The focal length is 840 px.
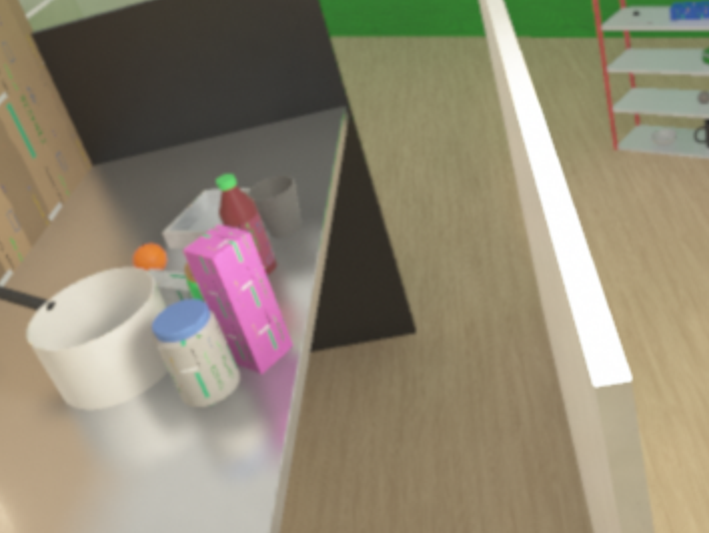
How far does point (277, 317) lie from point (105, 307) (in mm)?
341

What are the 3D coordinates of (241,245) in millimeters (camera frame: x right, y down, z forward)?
(-152, -28, 1125)

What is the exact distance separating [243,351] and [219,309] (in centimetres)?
7.2

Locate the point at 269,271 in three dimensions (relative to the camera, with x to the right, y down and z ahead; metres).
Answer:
(-0.144, 0.008, 1.422)

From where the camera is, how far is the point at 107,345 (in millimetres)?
1183

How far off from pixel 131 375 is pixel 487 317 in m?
1.294

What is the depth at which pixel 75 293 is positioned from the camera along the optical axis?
1337 millimetres

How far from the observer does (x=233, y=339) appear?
1.194 meters

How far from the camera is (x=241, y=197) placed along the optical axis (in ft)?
4.461

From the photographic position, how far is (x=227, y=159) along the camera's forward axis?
190.4 centimetres

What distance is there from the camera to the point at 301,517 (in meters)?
1.906

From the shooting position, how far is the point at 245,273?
1139 millimetres

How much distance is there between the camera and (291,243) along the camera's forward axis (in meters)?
1.493

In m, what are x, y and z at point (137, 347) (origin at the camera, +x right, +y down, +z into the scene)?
(-0.313, 0.116, 1.212)

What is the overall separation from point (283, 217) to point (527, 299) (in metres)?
1.052

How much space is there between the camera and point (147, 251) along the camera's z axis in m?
1.501

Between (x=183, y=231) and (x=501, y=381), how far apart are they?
92.9cm
